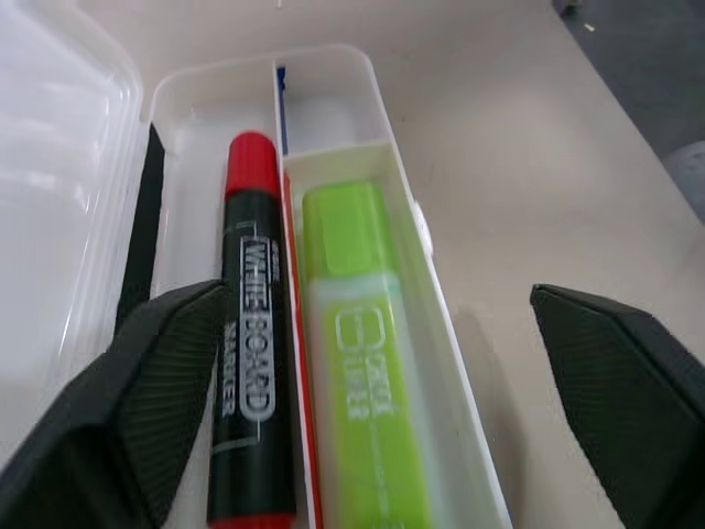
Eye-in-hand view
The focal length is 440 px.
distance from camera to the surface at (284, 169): 14.5 cm
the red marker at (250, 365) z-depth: 10.5 cm
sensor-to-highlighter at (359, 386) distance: 10.2 cm
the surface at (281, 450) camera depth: 9.7 cm
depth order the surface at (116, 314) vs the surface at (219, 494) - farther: The surface at (116, 314)
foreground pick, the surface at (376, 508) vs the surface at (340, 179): The surface at (376, 508)
